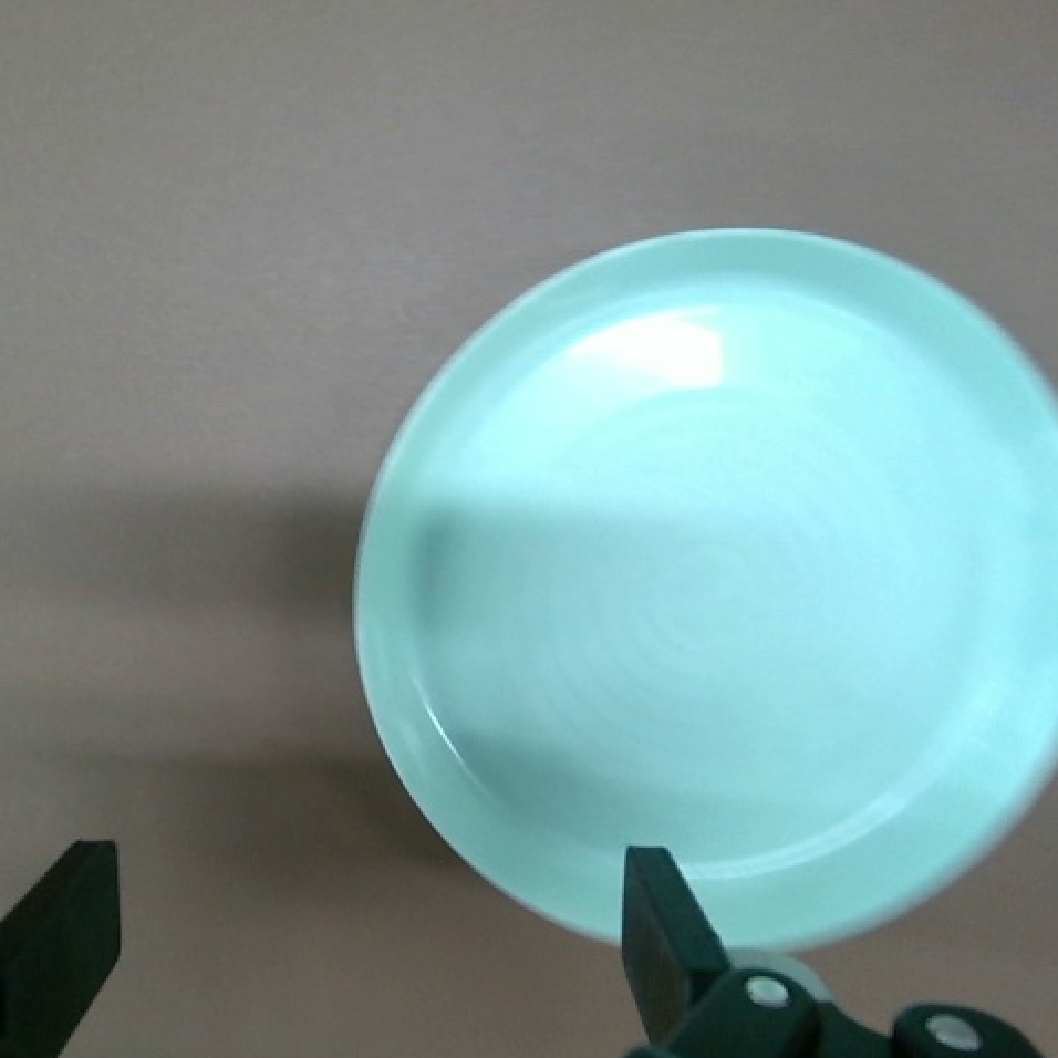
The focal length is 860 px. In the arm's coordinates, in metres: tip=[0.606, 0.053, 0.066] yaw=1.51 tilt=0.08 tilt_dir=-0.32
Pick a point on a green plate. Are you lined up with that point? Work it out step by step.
Green plate: pixel (731, 576)
Where the gripper would land: (393, 738)
Gap right in the image ≈ 0.091 m
Gap up in the image ≈ 0.040 m
Image right, in the arm's axes = (cos(yaw), sin(yaw)) = (cos(1.51), sin(1.51)) = (0.061, 0.998)
Image up, in the arm's axes = (-sin(yaw), cos(yaw)) = (-0.998, 0.061)
Move = gap right × image right + gap up × image up = 0.091 × (0.061, 0.998) + 0.040 × (-0.998, 0.061) = (-0.034, 0.093) m
Goal = tip + move = (0.606, 0.053) + (-0.034, 0.093) = (0.572, 0.146) m
Length of the move = √((-0.034)² + 0.093²) = 0.099 m
Lined up (within 0.02 m)? 0.099 ≥ 0.02, so no
